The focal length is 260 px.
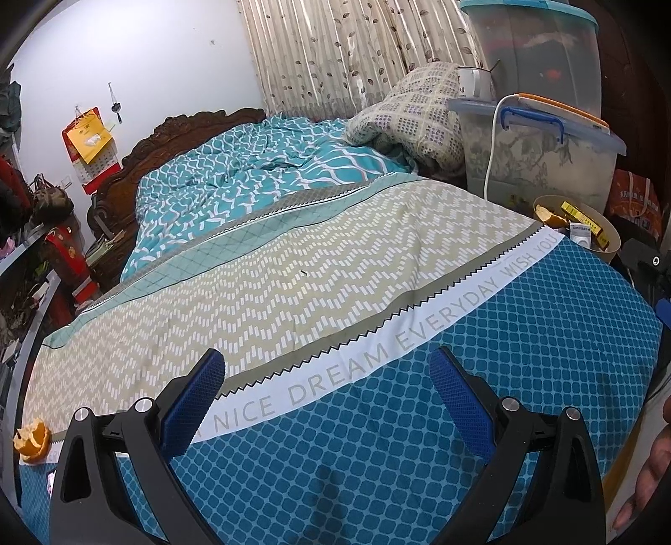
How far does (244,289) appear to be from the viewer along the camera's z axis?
36.2 cm

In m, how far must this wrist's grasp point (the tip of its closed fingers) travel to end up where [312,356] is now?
0.117

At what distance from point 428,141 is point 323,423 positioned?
67.4 cm

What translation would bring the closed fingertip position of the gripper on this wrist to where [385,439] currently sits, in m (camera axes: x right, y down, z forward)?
(0.042, 0.082, 0.032)

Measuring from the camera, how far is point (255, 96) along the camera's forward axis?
6.214 ft

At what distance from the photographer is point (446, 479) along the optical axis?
126mm

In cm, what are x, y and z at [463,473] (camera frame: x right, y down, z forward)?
(9.4, 13.4, 12.5)

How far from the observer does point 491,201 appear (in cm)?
56.7

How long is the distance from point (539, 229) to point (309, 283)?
1.196 feet

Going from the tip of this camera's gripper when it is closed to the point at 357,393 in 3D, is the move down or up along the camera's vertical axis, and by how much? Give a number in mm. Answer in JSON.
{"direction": "down", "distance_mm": 57}

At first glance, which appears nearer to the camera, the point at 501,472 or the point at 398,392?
the point at 501,472

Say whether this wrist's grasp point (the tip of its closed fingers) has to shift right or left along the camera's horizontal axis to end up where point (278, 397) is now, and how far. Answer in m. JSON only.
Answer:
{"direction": "left", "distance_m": 0.045}

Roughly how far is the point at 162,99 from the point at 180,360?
2293 mm

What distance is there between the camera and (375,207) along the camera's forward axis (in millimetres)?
464

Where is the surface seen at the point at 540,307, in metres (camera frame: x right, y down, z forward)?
(0.226, 0.027, 0.207)

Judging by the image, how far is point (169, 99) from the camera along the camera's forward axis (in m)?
1.427

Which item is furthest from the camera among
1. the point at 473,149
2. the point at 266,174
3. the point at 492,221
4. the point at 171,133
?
the point at 171,133

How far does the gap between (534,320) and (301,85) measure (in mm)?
2111

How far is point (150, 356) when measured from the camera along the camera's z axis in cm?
28.3

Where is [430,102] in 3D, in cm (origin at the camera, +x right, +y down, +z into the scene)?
(29.4, -51.9, 57.1)

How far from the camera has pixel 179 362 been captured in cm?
27.0

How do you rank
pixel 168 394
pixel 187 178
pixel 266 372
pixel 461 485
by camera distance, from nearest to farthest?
pixel 168 394, pixel 461 485, pixel 266 372, pixel 187 178

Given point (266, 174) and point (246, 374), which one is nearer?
point (246, 374)

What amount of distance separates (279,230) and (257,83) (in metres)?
2.290

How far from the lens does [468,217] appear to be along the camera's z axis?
0.380m

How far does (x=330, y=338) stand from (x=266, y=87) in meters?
2.481

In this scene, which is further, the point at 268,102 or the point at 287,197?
the point at 268,102
